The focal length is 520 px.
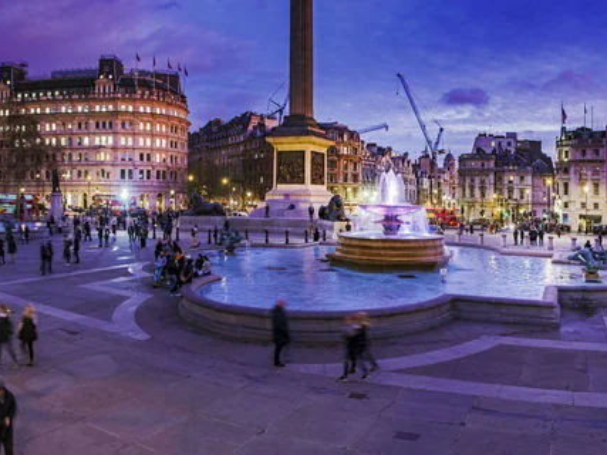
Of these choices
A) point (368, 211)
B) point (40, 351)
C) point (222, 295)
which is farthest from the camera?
point (368, 211)

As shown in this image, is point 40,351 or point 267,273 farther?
point 267,273

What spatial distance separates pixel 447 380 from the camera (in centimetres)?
978

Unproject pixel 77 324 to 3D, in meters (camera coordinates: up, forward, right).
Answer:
(-2.60, 14.41, -6.01)

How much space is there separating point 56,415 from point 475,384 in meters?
7.10

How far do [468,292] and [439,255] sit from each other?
22.6 ft

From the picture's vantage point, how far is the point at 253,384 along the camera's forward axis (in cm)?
972

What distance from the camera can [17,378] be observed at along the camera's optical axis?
10181 mm

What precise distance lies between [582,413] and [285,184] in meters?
40.5

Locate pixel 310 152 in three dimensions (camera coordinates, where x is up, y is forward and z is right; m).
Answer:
(6.58, 46.07, 0.67)

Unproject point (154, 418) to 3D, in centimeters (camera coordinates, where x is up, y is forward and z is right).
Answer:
(-294, 820, -228)

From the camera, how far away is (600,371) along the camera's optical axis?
10.0m

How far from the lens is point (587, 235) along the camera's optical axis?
53.8 m

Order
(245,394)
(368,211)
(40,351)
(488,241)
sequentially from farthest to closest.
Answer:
(488,241) → (368,211) → (40,351) → (245,394)

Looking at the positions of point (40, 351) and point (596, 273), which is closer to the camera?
point (40, 351)

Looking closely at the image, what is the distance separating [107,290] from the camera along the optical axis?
1938cm

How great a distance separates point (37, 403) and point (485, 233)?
52997mm

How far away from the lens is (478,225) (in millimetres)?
72630

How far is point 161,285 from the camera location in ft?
65.4

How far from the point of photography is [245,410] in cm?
847

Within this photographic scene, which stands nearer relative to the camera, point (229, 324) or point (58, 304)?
point (229, 324)

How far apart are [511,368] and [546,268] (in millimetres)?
15505

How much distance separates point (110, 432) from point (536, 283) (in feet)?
53.1
